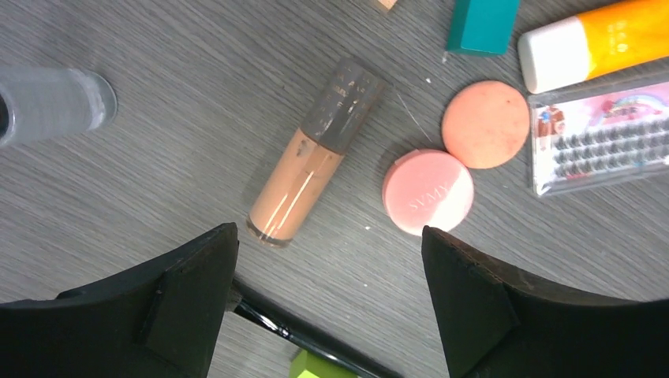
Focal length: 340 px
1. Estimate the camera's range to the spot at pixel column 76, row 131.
Roughly 187 mm
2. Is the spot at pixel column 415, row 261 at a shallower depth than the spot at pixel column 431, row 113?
No
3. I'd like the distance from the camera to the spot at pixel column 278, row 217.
Roughly 201 mm
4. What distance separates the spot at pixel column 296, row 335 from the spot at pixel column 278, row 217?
Roughly 103 mm
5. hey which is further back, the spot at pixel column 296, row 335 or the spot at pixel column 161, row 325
The spot at pixel column 296, row 335
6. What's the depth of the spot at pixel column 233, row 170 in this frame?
Roughly 221 mm
